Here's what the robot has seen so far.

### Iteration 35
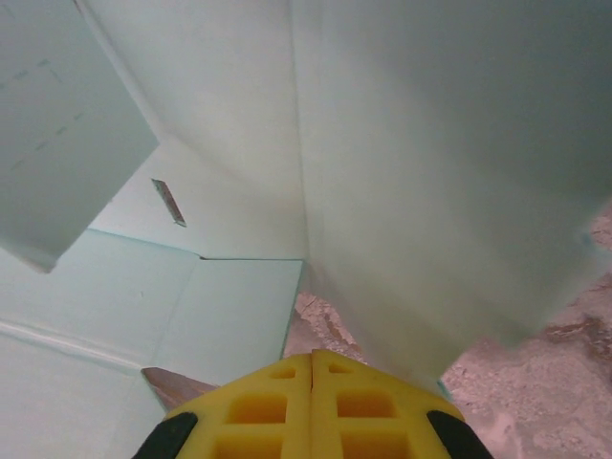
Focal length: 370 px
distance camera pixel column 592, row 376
~21.2 cm.
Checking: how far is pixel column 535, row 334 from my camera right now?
~21.1 cm.
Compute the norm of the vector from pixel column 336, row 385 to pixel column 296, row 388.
~0.8 cm.

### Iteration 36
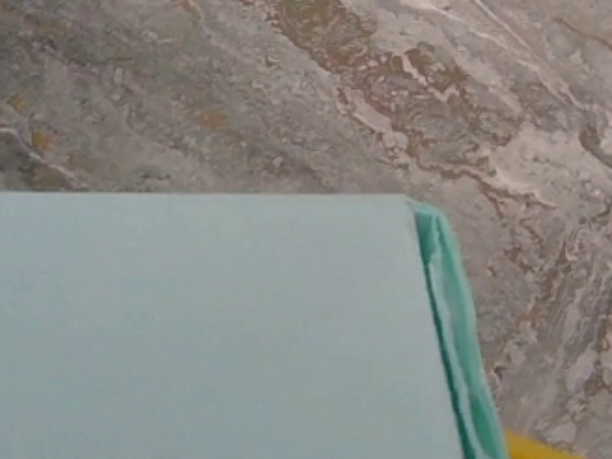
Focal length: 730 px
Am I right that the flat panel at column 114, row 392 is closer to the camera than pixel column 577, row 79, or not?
Yes.
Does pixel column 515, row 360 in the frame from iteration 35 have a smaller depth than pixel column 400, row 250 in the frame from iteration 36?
No.
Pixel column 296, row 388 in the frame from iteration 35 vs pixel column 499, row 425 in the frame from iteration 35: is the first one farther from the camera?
No.

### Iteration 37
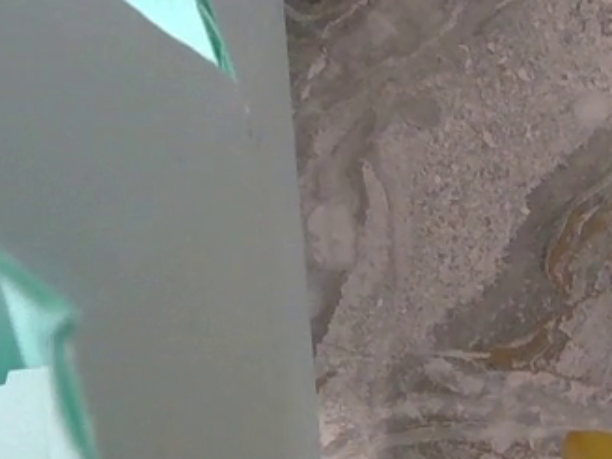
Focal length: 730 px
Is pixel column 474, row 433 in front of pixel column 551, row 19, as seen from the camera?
No.
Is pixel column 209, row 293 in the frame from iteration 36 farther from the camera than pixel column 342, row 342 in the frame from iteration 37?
No.

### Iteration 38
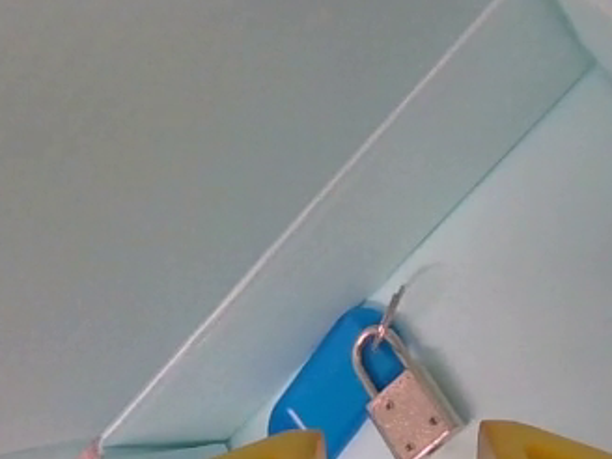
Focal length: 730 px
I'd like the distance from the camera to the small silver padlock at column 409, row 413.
~16.9 cm.
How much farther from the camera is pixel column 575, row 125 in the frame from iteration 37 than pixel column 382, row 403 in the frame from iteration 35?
15.3 cm.
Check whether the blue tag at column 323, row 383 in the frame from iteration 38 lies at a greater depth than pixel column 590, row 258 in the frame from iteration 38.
Yes.

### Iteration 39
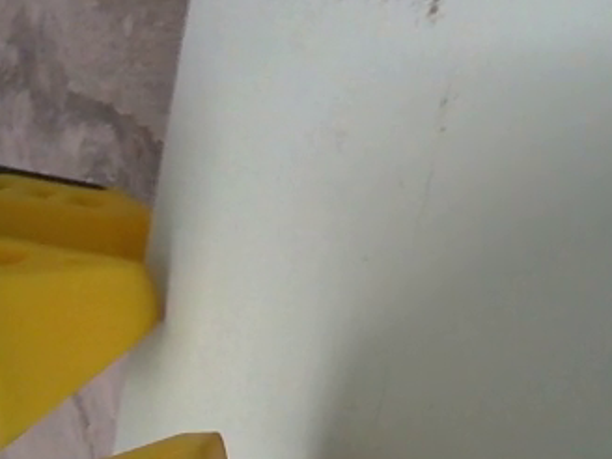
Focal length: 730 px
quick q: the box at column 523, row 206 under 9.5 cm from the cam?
Yes.
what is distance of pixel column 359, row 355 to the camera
~9.7 cm.
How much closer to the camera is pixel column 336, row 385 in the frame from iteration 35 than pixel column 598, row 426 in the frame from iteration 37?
21.0 cm.

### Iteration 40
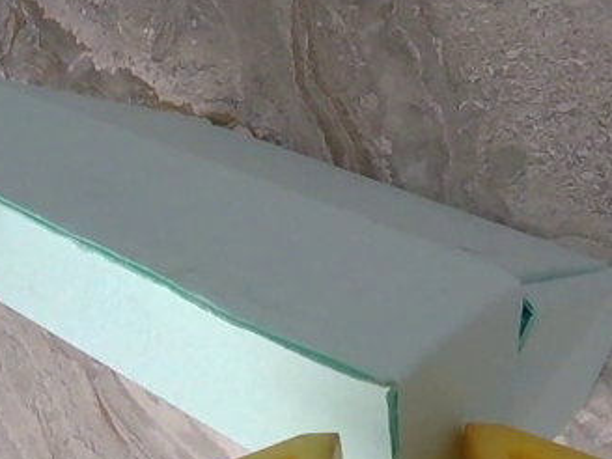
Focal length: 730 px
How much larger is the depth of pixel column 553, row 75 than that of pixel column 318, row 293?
~10.4 cm.
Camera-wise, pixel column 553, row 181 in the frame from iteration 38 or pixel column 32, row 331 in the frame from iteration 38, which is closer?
Pixel column 32, row 331 in the frame from iteration 38.
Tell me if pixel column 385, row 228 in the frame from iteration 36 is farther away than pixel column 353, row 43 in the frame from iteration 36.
No.
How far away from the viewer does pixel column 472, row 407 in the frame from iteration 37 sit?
~27.6 cm.
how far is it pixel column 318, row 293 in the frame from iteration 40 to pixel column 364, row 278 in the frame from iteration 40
~0.8 cm.
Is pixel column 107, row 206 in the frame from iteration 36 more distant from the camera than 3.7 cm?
Yes.
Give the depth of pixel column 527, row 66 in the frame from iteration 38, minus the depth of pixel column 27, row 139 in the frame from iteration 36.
-6.4 cm.
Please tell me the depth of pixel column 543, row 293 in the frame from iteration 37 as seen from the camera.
~25.3 cm.
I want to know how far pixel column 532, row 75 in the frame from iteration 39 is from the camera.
~7.3 cm.
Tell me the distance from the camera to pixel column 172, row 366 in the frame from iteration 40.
~12.9 cm.
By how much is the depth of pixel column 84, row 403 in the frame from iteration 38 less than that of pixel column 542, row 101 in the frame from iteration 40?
4.0 cm.
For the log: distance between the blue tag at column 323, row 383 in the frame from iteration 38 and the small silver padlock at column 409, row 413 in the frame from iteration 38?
~2.7 cm.
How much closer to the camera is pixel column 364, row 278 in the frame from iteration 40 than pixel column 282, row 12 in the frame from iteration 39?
2.3 cm.
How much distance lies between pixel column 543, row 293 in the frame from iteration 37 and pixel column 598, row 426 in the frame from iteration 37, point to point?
~7.1 cm.
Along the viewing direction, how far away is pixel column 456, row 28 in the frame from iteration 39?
~8.4 cm.
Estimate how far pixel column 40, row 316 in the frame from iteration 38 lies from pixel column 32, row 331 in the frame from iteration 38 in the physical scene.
~0.4 cm.
